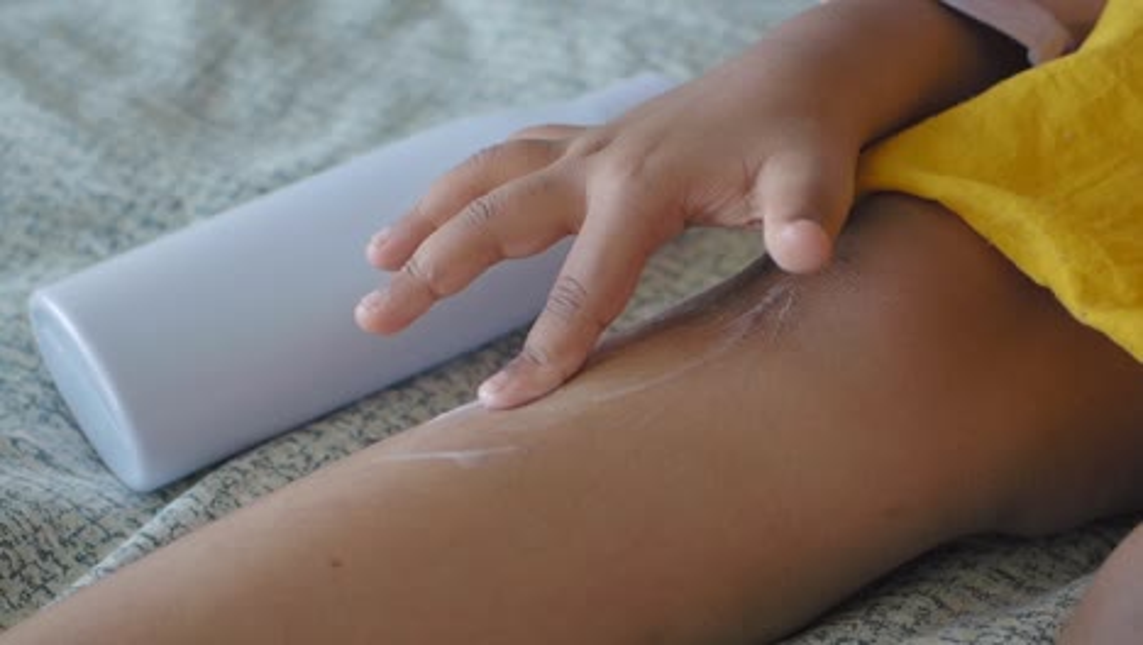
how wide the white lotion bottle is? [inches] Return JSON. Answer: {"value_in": 2.1}
